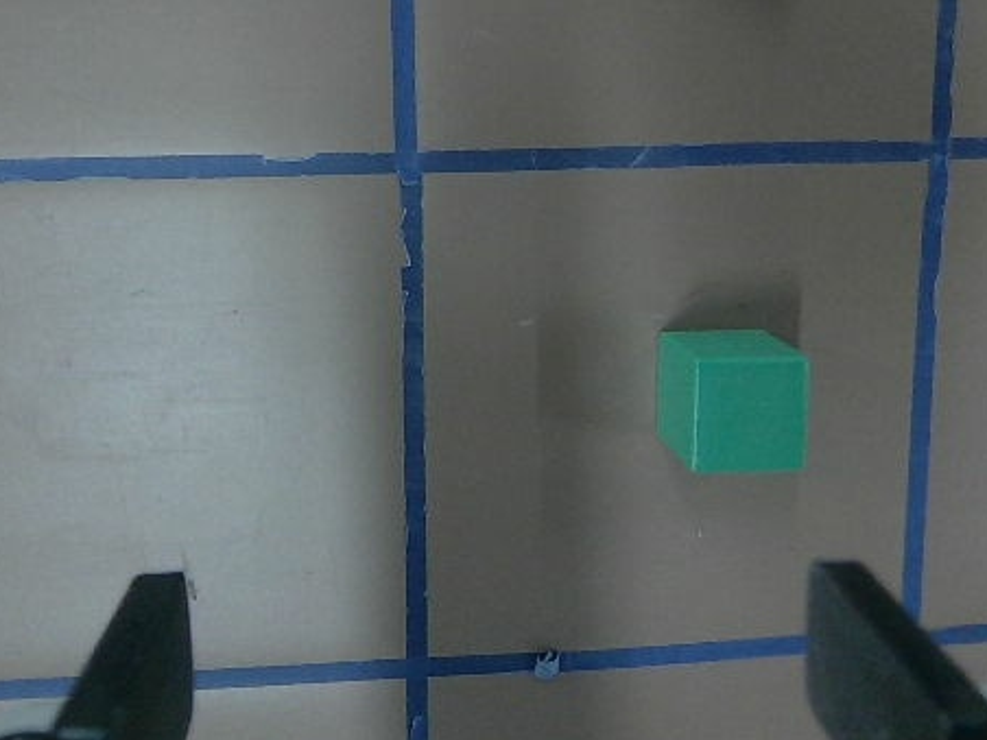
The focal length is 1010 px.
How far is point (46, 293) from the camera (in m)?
0.44
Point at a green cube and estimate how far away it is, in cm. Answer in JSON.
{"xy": [734, 387], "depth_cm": 41.7}
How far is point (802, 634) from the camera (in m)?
0.49
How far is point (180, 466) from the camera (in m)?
0.46
